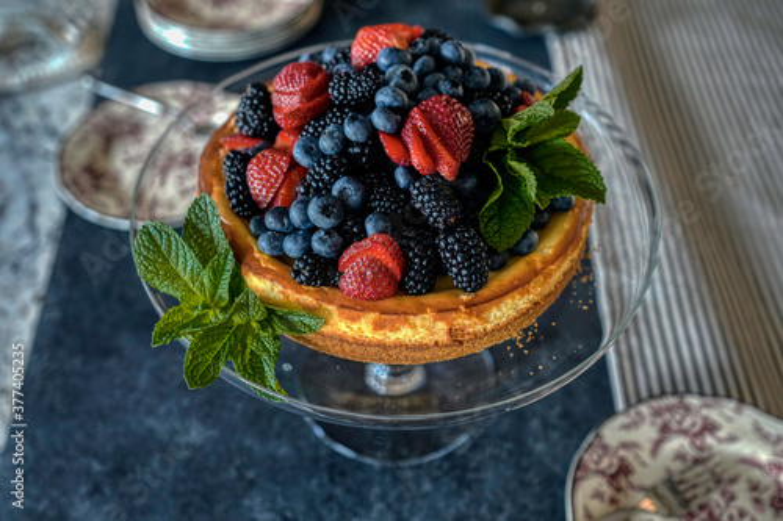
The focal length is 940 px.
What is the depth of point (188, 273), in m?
0.50
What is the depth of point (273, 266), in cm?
51.6
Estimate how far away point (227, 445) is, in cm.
58.8
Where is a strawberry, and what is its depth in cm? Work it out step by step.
Pixel: (439, 135)
Edges: (437, 171), (440, 94)
Span in the image = √((440 − 437)² + (171 − 94)²) = 77 px
Physical span ≈ 4.1 cm
Depth = focal length × physical span ÷ span in the image = 940 × 4.1 ÷ 77 = 50.1 cm
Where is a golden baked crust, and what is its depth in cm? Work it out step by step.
Pixel: (409, 313)
Edges: (243, 273), (550, 304)
Span in the image = √((550 − 243)² + (304 − 273)²) = 309 px
Physical span ≈ 17.0 cm
Depth = focal length × physical span ÷ span in the image = 940 × 17.0 ÷ 309 = 51.7 cm
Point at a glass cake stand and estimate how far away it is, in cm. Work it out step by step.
Pixel: (483, 376)
Edges: (158, 310), (647, 287)
Span in the image = √((647 − 158)² + (310 − 287)²) = 490 px
Physical span ≈ 29.1 cm
Depth = focal length × physical span ÷ span in the image = 940 × 29.1 ÷ 490 = 55.8 cm
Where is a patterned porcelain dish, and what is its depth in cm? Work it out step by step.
Pixel: (127, 150)
Edges: (63, 199), (232, 94)
Span in the image = √((232 − 63)² + (199 − 94)²) = 199 px
Physical span ≈ 15.2 cm
Depth = focal length × physical span ÷ span in the image = 940 × 15.2 ÷ 199 = 71.8 cm
